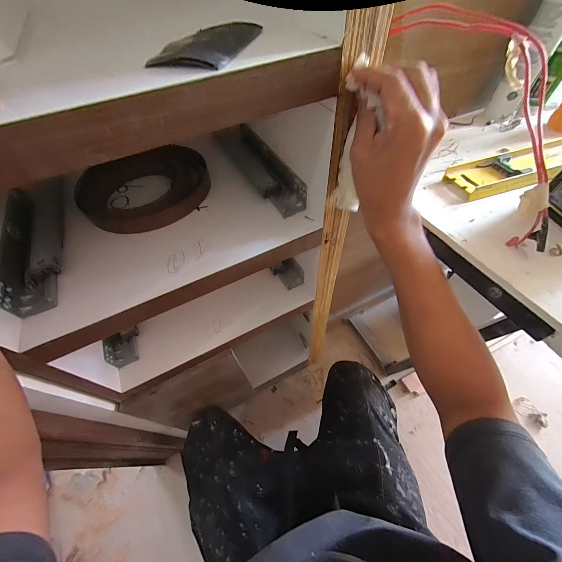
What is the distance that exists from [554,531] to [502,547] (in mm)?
37

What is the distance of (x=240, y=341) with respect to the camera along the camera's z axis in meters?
0.876

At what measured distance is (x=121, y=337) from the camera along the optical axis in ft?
1.738

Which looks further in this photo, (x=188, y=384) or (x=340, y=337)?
(x=340, y=337)

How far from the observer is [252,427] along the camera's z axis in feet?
2.853

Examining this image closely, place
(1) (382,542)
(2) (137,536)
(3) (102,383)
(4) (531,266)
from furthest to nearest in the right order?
(2) (137,536), (3) (102,383), (1) (382,542), (4) (531,266)

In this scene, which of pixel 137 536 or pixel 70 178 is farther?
pixel 137 536

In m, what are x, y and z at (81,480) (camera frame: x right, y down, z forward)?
(-0.634, 0.633, 0.814)

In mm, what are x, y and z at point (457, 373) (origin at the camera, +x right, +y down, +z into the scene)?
(192, 101, 280)

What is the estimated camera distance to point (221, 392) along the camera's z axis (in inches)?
26.59

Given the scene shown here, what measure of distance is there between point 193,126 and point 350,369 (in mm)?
634

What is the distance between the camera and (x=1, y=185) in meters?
0.190

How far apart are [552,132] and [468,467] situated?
0.550 meters

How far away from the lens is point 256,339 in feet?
2.973

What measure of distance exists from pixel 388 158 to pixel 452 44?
0.307 m

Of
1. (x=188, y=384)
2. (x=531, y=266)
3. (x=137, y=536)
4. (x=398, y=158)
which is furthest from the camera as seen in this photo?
(x=137, y=536)

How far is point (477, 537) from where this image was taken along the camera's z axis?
21.6 centimetres

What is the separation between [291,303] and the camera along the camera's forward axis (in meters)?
0.577

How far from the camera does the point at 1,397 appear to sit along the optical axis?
0.707 feet

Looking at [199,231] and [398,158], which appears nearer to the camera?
[398,158]

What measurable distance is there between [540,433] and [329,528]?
0.886 metres

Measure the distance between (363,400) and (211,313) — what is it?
16.09 inches

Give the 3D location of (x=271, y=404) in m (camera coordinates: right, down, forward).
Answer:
(-0.032, 0.441, 0.912)
